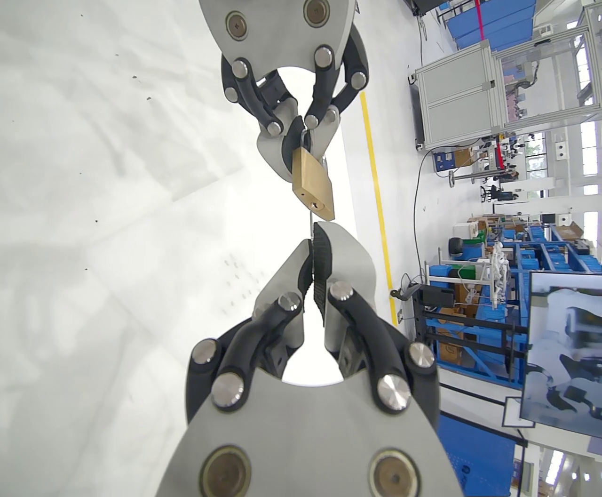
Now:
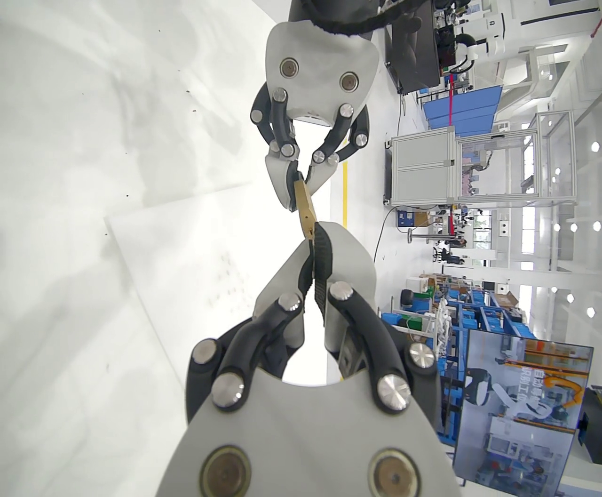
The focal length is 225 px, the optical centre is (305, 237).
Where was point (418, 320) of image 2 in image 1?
[471, 268]
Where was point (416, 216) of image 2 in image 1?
[456, 155]
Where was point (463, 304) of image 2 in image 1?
[521, 243]
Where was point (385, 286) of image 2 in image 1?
[430, 238]
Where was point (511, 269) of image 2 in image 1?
[573, 196]
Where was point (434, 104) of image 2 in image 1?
[459, 19]
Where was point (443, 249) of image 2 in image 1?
[492, 186]
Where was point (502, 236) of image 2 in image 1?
[559, 160]
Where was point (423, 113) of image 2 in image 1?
[448, 32]
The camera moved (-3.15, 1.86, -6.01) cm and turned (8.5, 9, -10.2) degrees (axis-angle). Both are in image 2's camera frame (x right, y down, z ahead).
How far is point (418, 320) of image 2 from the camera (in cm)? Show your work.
Same point in image 1: (471, 268)
Lens distortion: small
Corrected for the turn = (471, 268) rotated by (-8.5, -9, 10.2) degrees = (417, 323)
Disparity in y = 323 - 320 = 3 px, too small to triangulate
Depth: about 322.4 cm
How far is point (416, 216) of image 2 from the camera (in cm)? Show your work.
Same point in image 1: (456, 155)
Lens distortion: small
Corrected for the turn = (456, 155) rotated by (-8.5, -9, 10.2) degrees = (413, 218)
Disparity in x = 413 - 416 = -3 px, too small to triangulate
Depth: about 353.6 cm
